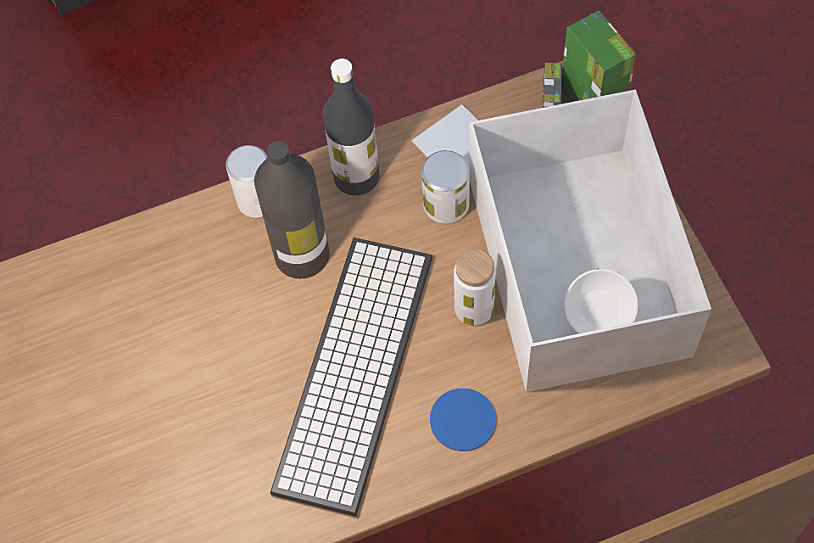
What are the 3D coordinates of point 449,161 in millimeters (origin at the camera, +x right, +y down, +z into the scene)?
(66, -170, 2099)

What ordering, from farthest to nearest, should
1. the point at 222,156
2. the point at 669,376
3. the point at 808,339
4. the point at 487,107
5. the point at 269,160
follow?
the point at 222,156, the point at 808,339, the point at 487,107, the point at 669,376, the point at 269,160

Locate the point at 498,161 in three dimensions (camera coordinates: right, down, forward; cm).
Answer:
(14.7, -17.5, 217.0)

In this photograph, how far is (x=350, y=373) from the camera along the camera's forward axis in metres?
2.045

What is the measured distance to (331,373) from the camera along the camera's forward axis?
80.60 inches

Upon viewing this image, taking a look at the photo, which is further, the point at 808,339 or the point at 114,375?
the point at 808,339

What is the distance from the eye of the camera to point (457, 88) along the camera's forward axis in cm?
329.6

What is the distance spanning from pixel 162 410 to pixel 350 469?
1.004ft

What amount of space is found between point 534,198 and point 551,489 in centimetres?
86.8

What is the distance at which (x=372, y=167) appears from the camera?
215.7cm

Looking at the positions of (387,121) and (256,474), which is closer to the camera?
(256,474)

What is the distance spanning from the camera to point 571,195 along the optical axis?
7.172 ft

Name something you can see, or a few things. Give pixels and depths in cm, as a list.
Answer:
- coaster (462, 419): 201.9 cm

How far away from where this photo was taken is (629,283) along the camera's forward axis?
2.024 metres

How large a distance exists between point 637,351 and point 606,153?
0.387 metres

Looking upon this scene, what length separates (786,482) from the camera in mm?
1827

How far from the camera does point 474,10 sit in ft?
11.158

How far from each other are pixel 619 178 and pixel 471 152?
26.0 cm
